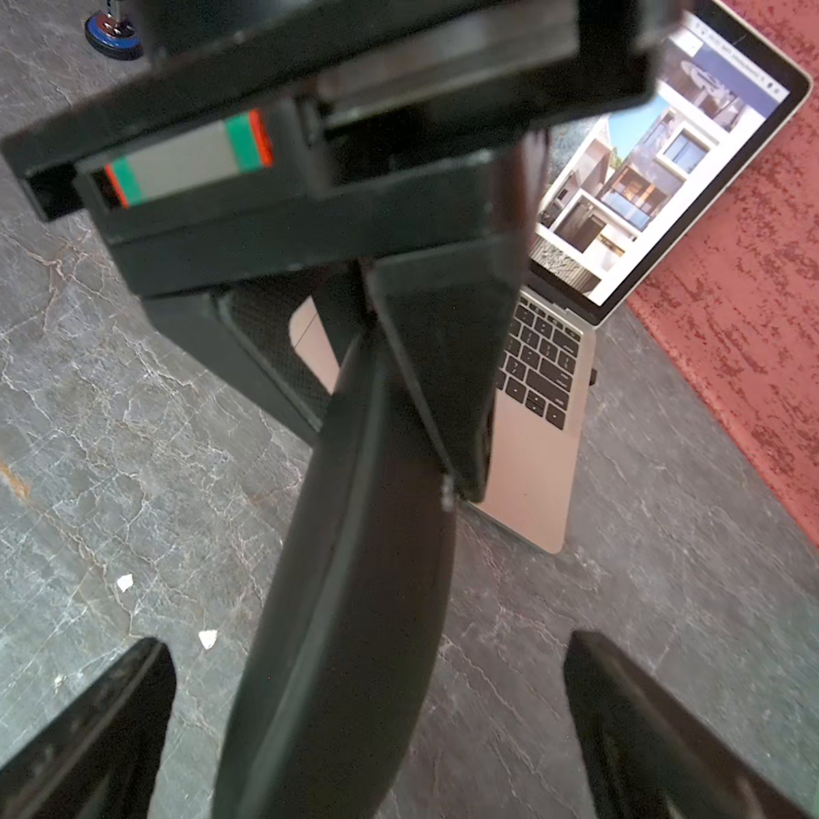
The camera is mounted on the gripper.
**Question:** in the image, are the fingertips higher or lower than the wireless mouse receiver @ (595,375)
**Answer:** In the image, the fingertips appear lower than the wireless mouse receiver @ (595,375).

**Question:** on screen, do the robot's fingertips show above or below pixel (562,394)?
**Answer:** The robot's fingertips appear below pixel (562,394) in the photo.

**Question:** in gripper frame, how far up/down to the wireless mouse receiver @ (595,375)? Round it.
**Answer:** Move 0.07 metres down.

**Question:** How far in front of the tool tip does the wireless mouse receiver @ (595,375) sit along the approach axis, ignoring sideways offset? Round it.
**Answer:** 0.31 metres more.

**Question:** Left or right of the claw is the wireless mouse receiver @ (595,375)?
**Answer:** Easy: right.

